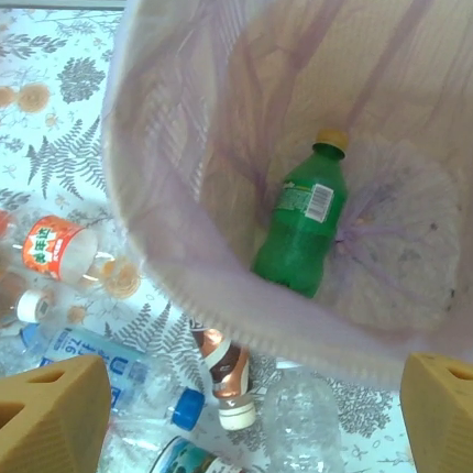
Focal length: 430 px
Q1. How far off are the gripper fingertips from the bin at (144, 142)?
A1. About 10.1 cm straight-line.

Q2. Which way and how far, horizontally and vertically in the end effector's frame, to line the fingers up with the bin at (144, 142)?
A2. Move the gripper 4.1 cm left and 2.6 cm up.

